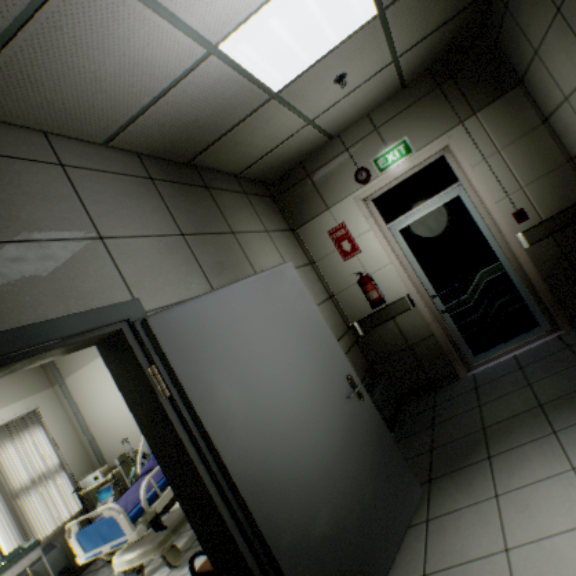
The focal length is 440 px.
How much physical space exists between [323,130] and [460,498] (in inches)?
150

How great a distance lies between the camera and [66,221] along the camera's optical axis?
2359mm

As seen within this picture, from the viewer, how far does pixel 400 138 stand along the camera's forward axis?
512 centimetres

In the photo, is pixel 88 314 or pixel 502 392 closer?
pixel 88 314

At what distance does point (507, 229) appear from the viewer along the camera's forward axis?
485cm

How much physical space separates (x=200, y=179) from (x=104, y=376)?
4441mm

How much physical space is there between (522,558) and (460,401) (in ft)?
7.91

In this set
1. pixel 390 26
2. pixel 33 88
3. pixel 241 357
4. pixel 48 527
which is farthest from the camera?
pixel 48 527

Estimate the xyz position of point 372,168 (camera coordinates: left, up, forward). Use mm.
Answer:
(-1040, 1464, 5275)

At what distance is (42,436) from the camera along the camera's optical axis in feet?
22.6

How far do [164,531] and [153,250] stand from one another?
3.44 meters

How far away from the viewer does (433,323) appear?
527 cm

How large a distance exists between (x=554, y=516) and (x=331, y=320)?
294 centimetres

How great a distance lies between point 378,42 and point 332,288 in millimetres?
2940

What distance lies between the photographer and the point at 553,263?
4.76 m

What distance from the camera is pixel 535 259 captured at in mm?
4819

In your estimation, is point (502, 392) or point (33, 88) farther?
point (502, 392)

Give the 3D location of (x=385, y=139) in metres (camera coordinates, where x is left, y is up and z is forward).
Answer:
(-1.17, 1.79, 5.18)

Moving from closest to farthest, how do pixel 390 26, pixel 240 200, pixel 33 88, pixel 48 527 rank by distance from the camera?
1. pixel 33 88
2. pixel 390 26
3. pixel 240 200
4. pixel 48 527

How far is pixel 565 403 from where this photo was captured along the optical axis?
3452 millimetres

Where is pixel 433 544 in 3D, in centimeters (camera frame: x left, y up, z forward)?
(-91, -160, 281)

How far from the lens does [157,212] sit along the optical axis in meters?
3.14

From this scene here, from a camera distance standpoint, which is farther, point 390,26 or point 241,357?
point 390,26
